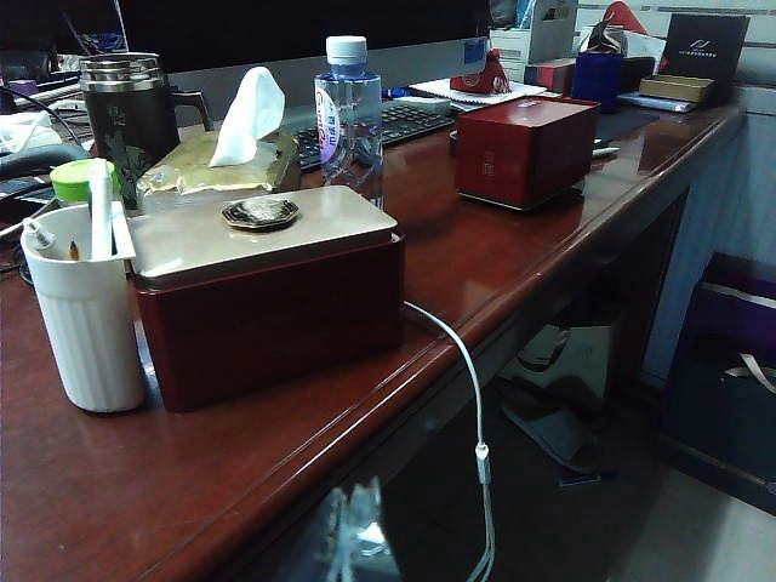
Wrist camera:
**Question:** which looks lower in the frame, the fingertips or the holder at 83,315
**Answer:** The fingertips

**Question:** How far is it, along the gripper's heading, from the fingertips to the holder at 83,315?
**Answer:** Approximately 17.5 cm

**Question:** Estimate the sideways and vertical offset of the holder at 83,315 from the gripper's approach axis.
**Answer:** Left: 15.8 cm; down: 8.2 cm

